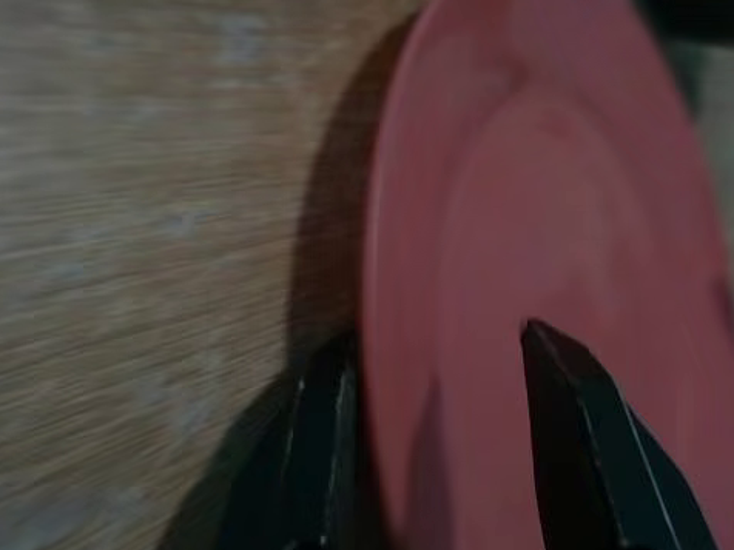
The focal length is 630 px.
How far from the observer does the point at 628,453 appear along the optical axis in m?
0.074

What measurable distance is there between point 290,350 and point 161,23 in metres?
0.059

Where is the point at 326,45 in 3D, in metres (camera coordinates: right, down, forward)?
(-0.008, -0.047, 0.130)

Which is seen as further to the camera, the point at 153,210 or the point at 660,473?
the point at 153,210

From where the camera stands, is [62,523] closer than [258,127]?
Yes

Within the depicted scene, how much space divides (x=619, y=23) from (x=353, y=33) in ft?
0.314

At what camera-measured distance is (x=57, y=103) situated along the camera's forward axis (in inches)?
3.56

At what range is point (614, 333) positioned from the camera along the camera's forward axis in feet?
0.632

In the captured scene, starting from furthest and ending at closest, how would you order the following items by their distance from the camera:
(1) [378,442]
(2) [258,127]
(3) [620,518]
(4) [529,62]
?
(4) [529,62]
(2) [258,127]
(1) [378,442]
(3) [620,518]

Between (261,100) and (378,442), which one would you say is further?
(261,100)

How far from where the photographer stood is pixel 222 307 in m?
0.106

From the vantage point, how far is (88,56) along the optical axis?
0.308ft

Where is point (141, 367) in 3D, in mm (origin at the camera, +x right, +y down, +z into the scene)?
(-33, 14, 95)

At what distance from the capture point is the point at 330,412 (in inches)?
3.22

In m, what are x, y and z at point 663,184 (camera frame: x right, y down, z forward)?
(0.104, -0.032, 0.218)

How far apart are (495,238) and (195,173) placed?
0.075 meters

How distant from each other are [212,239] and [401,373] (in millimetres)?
38

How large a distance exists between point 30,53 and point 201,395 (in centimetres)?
5.5

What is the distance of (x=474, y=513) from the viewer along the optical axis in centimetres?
11.9

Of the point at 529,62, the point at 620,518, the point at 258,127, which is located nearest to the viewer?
the point at 620,518

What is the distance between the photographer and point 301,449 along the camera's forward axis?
0.251 ft

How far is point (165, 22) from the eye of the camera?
103 millimetres

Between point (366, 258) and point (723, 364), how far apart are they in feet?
0.593
